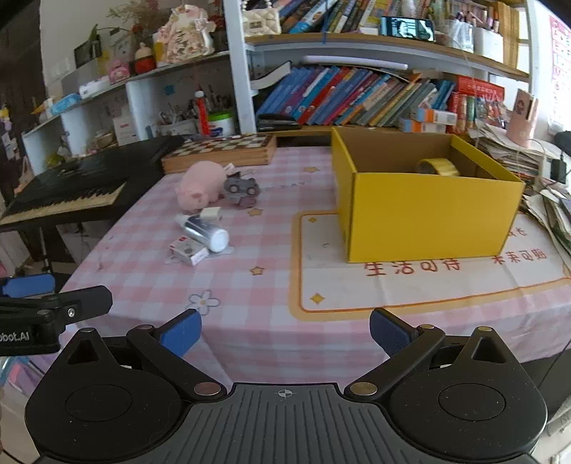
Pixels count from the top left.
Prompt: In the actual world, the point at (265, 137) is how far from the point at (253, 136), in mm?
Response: 37 mm

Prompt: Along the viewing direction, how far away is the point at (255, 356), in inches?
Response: 11.1 in

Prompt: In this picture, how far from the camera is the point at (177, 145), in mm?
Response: 725 mm

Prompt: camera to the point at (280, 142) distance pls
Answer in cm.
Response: 74.9 cm

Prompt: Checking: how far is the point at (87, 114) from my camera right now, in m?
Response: 0.852 m

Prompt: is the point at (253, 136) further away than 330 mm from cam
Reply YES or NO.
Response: YES

